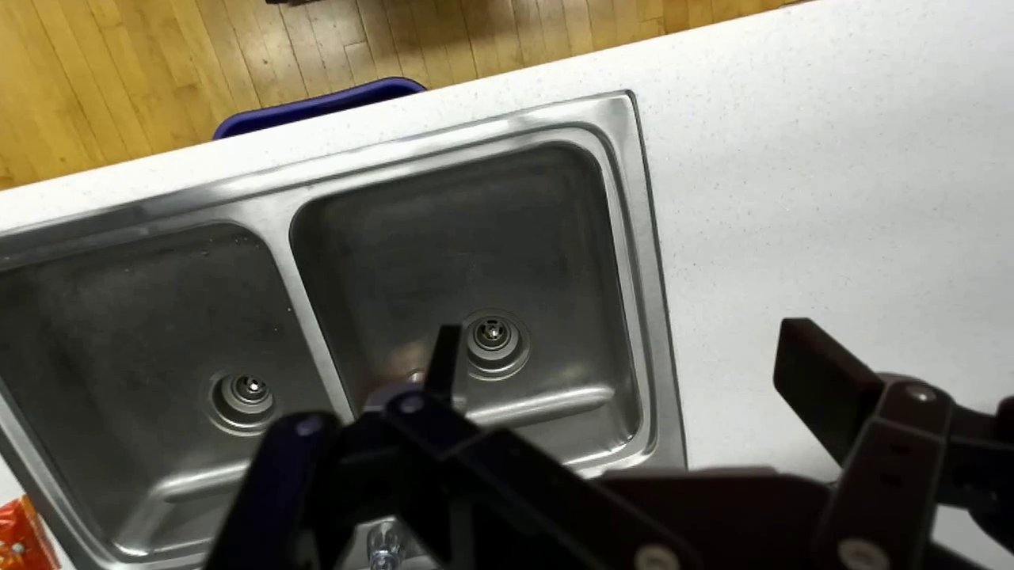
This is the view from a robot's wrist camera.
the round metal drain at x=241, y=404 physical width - 10.7 centimeters
